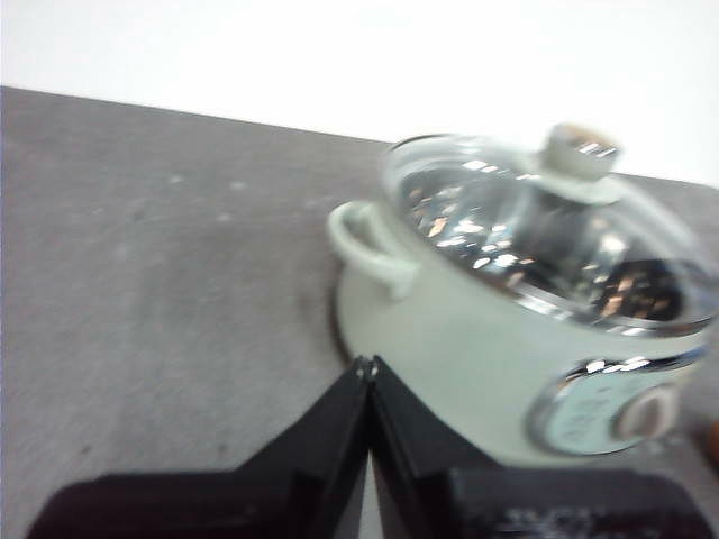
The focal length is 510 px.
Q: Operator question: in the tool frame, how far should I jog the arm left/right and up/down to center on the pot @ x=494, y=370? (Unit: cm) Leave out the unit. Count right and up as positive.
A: 7.0, -7.8
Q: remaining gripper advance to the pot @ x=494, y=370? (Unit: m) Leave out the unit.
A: 0.128
